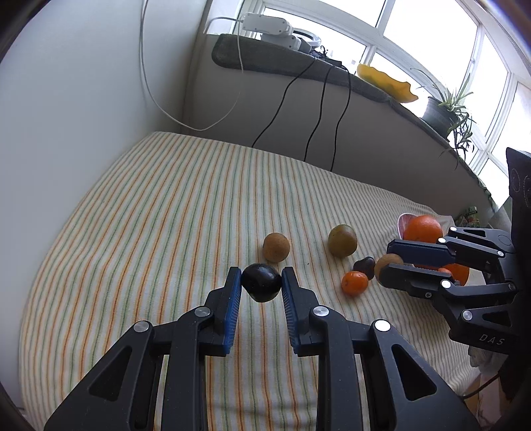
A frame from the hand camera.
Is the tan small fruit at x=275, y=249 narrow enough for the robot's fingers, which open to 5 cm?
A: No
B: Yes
B: Yes
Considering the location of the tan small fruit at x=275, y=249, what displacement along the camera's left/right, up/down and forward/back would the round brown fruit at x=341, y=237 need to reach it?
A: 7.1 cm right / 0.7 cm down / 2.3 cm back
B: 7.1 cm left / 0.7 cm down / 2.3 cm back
B: 7.1 cm left / 0.7 cm down / 2.3 cm back
